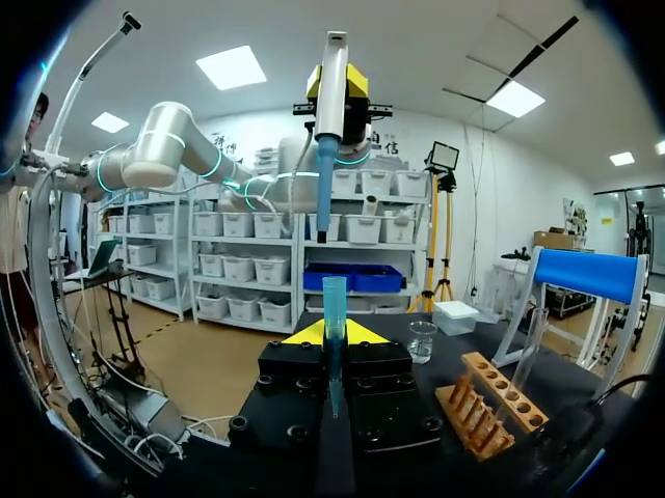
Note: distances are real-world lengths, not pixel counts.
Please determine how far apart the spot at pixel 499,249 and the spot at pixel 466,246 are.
0.59 m
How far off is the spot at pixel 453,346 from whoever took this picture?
0.47 m
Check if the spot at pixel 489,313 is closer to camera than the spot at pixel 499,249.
Yes
